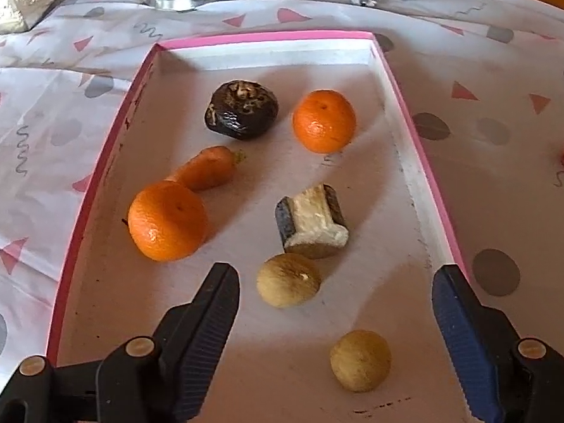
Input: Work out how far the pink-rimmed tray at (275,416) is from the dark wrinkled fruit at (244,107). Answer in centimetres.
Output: around 18.1 cm
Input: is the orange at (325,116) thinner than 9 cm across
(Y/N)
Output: Y
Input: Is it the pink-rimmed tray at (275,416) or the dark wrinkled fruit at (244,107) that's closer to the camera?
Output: the pink-rimmed tray
